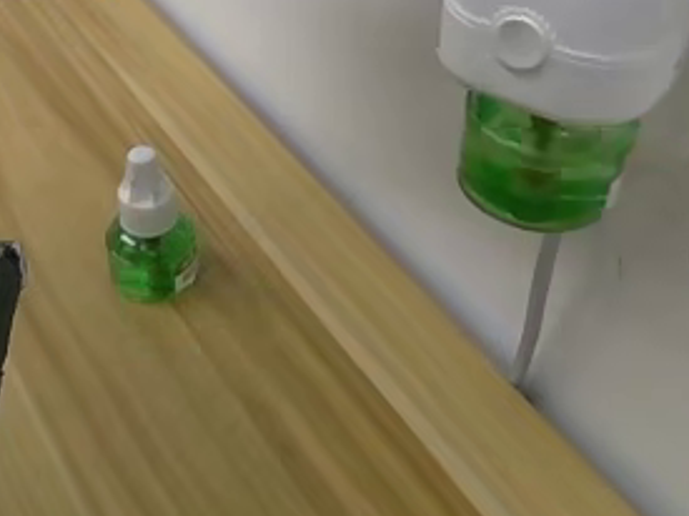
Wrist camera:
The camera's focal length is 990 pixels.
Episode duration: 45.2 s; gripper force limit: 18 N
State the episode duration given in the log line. The episode duration is 45.2 s.
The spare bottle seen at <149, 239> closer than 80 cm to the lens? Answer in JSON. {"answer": true}
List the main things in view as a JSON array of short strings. ["small green bottle with white cap", "white device with green liquid container", "grey cable", "wooden surface", "pale wall", "dark object at left edge"]
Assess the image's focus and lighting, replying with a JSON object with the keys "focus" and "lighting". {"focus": "somewhat soft and blurry", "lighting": "fairly even, with soft shadows on the wall"}
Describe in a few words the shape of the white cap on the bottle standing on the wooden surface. Tapered, with a rounded tip
